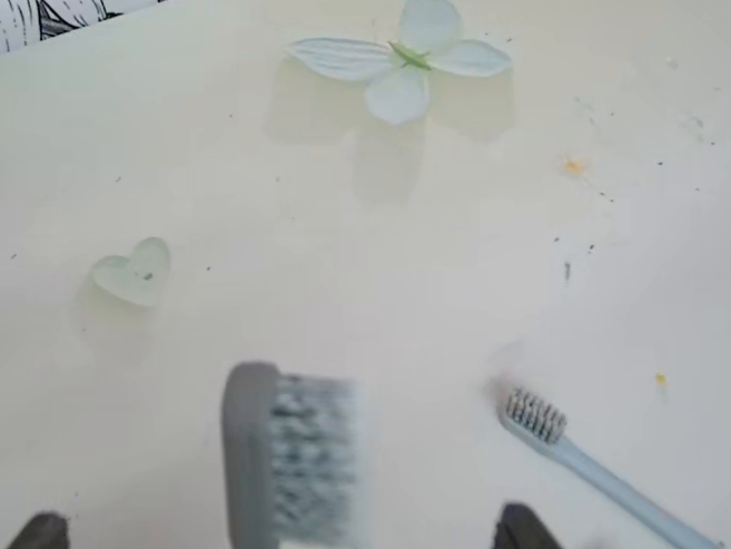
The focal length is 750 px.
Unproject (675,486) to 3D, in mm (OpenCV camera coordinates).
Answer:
(104, 64, 286)

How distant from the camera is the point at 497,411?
0.296 m

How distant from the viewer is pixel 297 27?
0.418m

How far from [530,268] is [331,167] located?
3.96 inches

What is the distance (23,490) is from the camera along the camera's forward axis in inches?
10.50

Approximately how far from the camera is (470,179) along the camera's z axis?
14.19 inches

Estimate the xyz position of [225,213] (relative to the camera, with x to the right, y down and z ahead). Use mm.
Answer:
(-66, -28, 340)

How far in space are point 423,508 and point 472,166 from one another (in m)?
0.156

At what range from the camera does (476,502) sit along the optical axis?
277 mm

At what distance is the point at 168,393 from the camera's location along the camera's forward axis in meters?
0.290

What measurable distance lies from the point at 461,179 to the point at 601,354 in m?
0.097

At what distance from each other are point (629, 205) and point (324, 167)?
14.1 cm

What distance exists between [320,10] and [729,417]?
28.0 centimetres

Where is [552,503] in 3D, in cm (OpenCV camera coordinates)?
(6.1, 6.9, 27.8)

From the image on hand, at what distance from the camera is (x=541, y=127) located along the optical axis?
38.2 cm

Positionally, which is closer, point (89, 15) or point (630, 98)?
point (630, 98)

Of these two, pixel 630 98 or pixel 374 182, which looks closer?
pixel 374 182

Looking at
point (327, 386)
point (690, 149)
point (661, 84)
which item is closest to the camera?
point (327, 386)

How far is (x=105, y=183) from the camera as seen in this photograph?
0.346 m

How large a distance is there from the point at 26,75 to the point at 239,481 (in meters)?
0.367

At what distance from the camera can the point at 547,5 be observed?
1.447 feet

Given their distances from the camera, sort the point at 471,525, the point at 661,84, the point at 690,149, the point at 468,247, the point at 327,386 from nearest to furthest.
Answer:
the point at 327,386, the point at 471,525, the point at 468,247, the point at 690,149, the point at 661,84

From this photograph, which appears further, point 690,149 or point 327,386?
point 690,149
